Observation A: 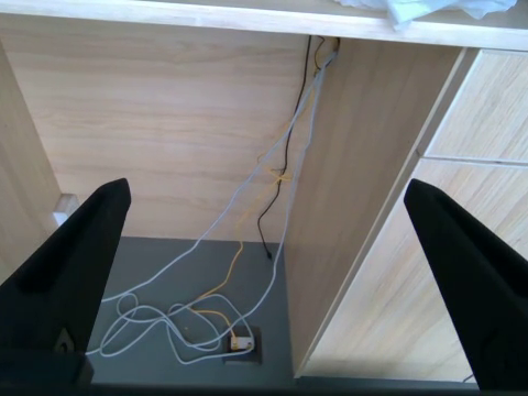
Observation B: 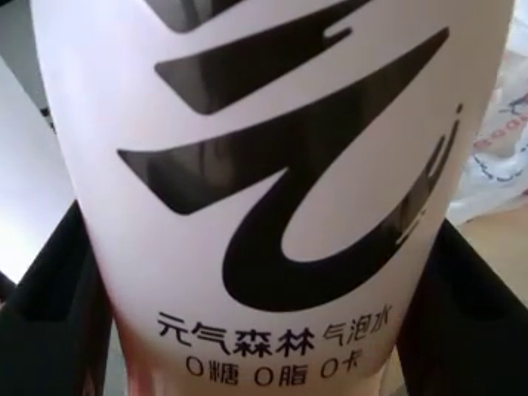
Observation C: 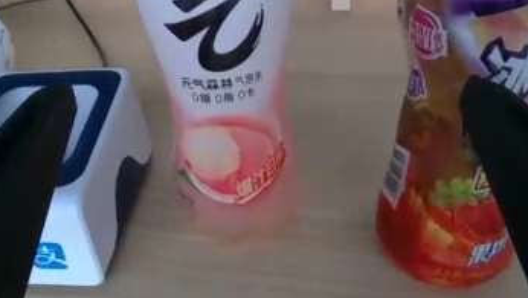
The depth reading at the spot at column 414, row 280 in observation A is 23.9 in.
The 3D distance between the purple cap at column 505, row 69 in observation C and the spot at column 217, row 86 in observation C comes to 4.0 in.
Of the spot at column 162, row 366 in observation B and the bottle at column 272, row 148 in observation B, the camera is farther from the spot at column 162, row 366 in observation B.
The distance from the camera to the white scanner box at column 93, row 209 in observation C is 9.0 in.
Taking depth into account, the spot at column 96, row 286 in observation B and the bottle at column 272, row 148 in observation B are 1.8 in apart.
